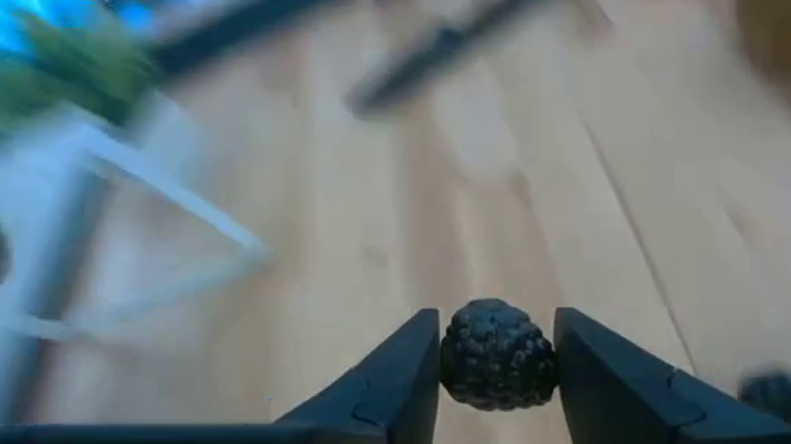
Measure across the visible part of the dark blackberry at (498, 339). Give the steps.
True span ≈ 2.3 cm
Edge pixels: (498, 300), (498, 408)
Span in the image = 408 - 300 = 108 px
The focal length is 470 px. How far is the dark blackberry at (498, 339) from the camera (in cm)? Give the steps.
Distance from the camera = focal length × true span / span in the image = 470 × 2.3 / 108 = 10.0 cm
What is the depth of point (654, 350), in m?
0.21
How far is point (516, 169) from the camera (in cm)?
28.8
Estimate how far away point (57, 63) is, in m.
0.30
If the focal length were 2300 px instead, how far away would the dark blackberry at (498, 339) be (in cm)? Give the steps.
Distance from the camera = focal length × true span / span in the image = 2300 × 2.3 / 108 = 49.0 cm
